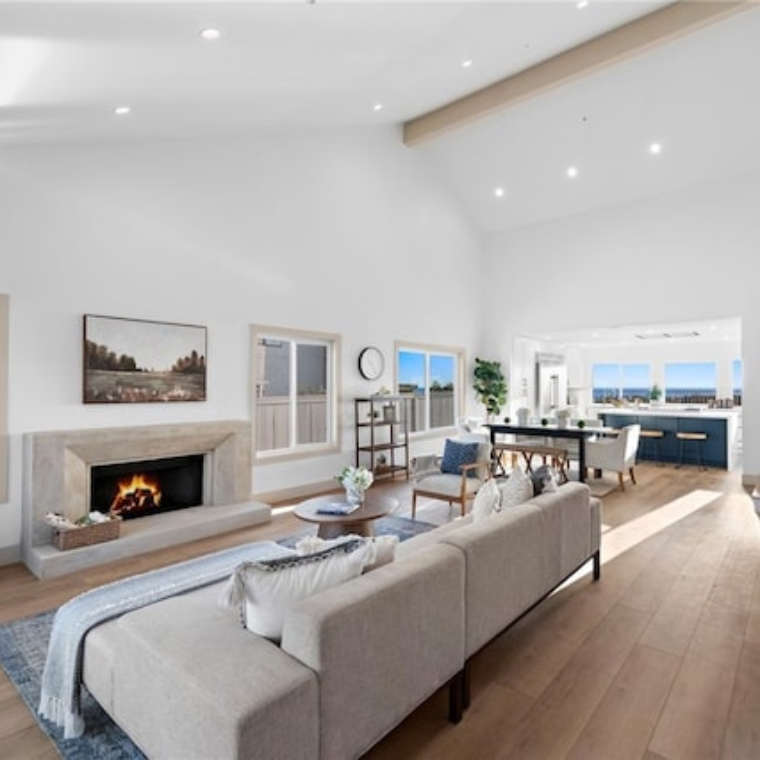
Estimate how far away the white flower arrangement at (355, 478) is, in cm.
371.7
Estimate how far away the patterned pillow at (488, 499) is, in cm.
284.6
